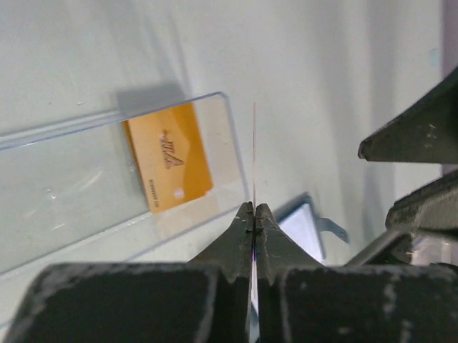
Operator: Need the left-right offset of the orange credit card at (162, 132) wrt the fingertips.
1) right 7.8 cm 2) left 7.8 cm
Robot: 2
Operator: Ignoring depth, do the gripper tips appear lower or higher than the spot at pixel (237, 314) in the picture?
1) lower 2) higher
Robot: 2
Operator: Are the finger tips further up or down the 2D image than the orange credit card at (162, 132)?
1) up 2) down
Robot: 2
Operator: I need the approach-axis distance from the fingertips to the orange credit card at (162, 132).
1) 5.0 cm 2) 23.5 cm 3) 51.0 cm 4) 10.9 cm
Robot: 4
